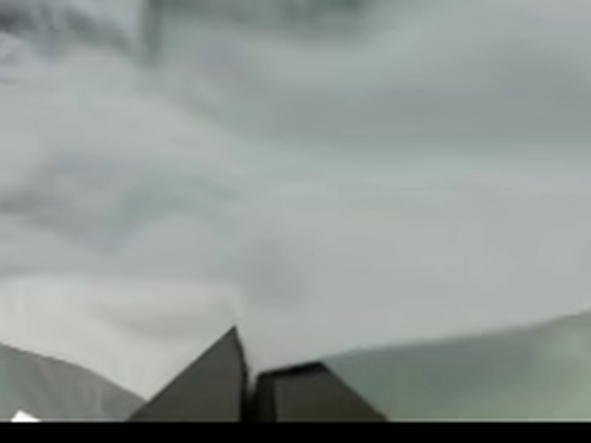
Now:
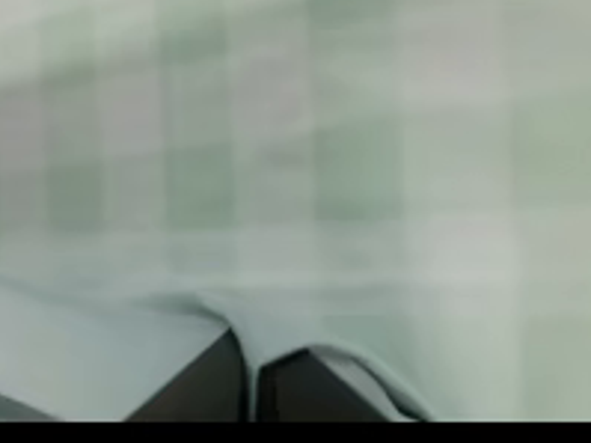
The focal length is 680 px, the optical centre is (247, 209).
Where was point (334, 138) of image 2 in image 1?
out of view
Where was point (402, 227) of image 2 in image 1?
out of view
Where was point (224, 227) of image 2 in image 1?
out of view
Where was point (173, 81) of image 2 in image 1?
out of view
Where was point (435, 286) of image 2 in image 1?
out of view
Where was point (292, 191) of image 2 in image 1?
out of view
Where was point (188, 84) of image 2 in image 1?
out of view
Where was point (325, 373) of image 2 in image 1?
on the gripper
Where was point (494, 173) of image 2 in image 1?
out of view
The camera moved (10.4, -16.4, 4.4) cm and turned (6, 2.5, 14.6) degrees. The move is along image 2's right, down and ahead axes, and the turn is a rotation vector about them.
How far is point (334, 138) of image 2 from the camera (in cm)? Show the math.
Same point in image 1: out of view, so can't triangulate
Depth ≈ 29.7 cm
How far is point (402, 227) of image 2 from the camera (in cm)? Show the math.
Same point in image 1: out of view, so can't triangulate
Depth ≈ 28.3 cm
